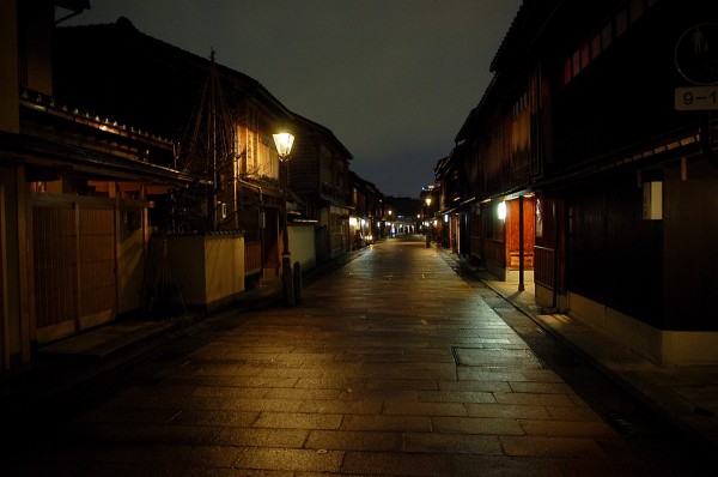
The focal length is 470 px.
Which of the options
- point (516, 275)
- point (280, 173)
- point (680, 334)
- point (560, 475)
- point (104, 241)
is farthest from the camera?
point (280, 173)

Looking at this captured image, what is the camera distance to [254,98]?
21.7 metres

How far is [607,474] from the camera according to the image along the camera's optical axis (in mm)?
4699

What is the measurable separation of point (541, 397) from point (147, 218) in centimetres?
1081

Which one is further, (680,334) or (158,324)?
(158,324)

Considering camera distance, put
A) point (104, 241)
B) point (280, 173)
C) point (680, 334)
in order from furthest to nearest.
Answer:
point (280, 173)
point (104, 241)
point (680, 334)

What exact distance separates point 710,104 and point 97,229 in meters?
11.6

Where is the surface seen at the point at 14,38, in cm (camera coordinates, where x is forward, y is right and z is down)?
(846, -616, -357)

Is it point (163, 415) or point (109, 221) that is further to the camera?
point (109, 221)

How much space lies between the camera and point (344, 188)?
45.5m

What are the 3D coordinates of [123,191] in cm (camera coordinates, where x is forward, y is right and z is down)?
(1341, -667, -134)

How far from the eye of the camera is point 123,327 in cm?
1098

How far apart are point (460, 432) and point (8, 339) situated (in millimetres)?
7411

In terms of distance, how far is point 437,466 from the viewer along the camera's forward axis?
484 centimetres

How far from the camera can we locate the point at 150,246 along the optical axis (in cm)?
1302

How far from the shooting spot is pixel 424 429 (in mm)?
5754

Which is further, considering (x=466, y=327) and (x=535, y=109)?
(x=535, y=109)

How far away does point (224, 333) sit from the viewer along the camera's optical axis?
11219mm

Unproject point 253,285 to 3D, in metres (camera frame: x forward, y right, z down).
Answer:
(19.00, -4.26, 1.90)

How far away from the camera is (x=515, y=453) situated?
515cm

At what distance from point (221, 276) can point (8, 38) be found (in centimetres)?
794

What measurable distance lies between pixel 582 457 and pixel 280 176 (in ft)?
82.9

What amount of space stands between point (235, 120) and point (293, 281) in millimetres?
8854
